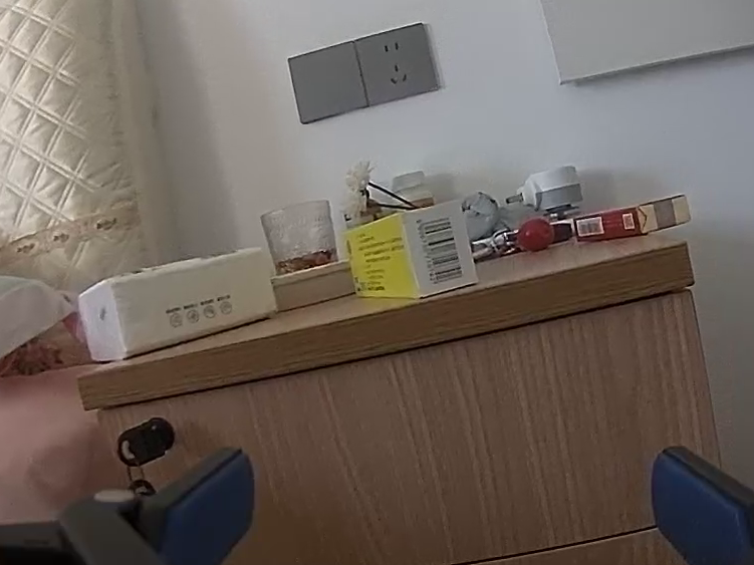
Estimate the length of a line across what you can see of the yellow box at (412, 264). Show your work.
Physical size: about 5.3 cm
Edges: (401, 212), (420, 298)
Apparent size = sqrt((420 - 401)^2 + (298 - 212)^2) = 88 px
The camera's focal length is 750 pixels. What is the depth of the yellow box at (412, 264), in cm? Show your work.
Depth = focal length * physical size / apparent size = 750 * 5.3 / 88 = 45.2 cm
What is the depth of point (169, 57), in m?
0.905
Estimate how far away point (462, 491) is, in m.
0.451
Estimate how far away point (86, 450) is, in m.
0.567
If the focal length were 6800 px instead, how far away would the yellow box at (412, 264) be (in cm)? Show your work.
Depth = focal length * physical size / apparent size = 6800 * 5.3 / 88 = 409.5 cm
